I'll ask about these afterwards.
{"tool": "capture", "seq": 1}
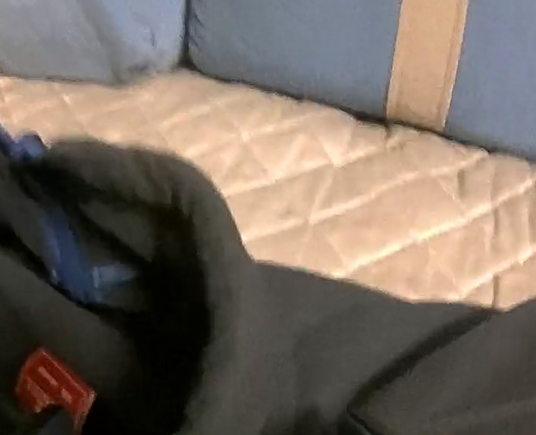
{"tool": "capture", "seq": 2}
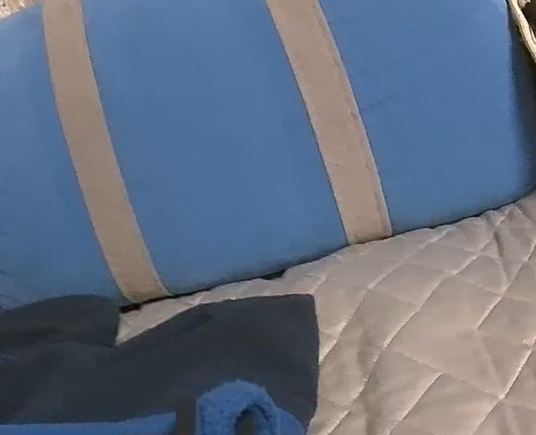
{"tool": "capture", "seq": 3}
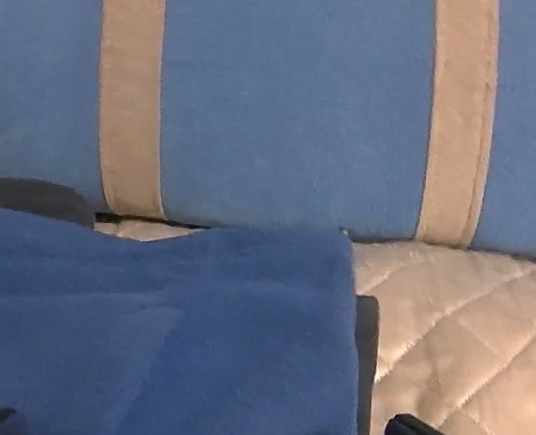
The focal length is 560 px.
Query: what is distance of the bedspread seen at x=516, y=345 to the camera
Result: 28.9 cm
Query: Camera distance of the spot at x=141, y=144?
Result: 37.6 cm
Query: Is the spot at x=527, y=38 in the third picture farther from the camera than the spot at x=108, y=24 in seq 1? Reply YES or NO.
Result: NO
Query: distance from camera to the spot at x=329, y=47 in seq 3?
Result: 34.6 cm
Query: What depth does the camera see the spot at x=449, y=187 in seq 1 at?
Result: 35.0 cm
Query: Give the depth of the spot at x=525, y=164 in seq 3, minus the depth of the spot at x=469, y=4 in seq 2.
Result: -9.4 cm
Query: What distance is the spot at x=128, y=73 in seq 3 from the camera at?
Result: 36.3 cm
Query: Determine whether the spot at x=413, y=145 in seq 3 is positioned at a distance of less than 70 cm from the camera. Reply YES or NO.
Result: YES
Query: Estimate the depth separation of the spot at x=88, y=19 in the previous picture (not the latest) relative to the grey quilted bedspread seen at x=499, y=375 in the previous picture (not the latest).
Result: 17.5 cm
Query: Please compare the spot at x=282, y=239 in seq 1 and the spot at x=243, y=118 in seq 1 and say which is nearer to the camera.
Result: the spot at x=282, y=239 in seq 1
